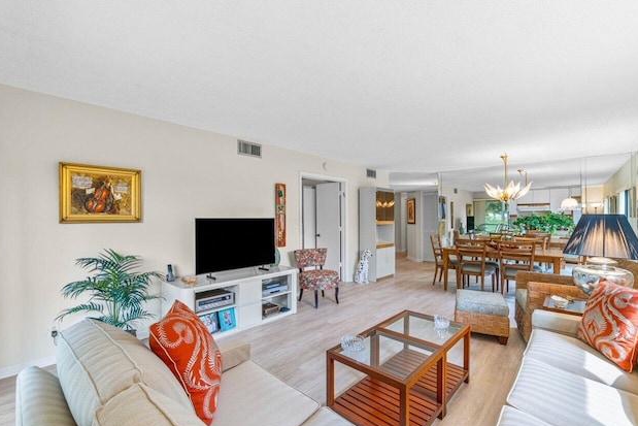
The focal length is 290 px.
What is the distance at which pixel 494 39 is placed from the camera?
178 cm

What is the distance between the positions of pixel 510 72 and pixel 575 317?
1923 millimetres

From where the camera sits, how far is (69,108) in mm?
2708

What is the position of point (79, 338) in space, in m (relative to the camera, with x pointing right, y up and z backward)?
(-0.94, -0.49, -1.15)

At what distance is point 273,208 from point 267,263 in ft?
2.87

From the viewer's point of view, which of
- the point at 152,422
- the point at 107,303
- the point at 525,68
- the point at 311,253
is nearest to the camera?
the point at 152,422

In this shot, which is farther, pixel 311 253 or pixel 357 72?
pixel 311 253

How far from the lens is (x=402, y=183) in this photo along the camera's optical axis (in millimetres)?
8027

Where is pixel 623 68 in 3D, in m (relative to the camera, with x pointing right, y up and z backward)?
(2.21, 1.05, -2.12)

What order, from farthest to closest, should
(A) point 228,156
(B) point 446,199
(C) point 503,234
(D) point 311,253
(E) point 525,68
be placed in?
1. (B) point 446,199
2. (C) point 503,234
3. (D) point 311,253
4. (A) point 228,156
5. (E) point 525,68

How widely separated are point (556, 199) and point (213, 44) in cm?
681

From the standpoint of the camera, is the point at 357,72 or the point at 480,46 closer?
the point at 480,46

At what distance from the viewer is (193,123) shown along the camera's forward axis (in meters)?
3.36

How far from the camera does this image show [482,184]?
22.0 ft

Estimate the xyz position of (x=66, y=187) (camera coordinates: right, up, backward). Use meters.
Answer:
(-2.29, 0.23, -2.66)

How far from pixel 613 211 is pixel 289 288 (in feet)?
20.0

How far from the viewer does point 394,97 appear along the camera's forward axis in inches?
104

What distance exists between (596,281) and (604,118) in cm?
196

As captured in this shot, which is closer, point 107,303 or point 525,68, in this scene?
point 525,68

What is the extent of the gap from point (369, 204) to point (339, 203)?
62cm

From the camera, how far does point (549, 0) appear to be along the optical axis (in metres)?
1.46

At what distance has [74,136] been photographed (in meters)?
2.73

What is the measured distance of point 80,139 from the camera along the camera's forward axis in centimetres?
276
